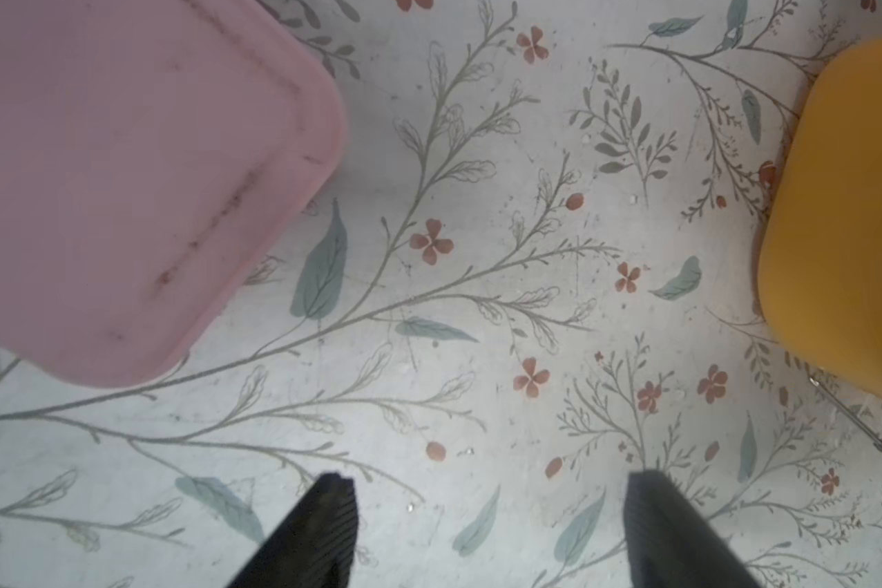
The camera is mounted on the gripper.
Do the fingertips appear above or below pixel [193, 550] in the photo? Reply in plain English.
In the photo, the fingertips are above pixel [193, 550].

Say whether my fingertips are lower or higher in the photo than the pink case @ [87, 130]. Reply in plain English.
In the photo, the fingertips appear lower than the pink case @ [87, 130].

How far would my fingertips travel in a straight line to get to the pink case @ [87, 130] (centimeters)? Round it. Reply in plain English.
The gap from the gripper tips to the pink case is around 11 cm.

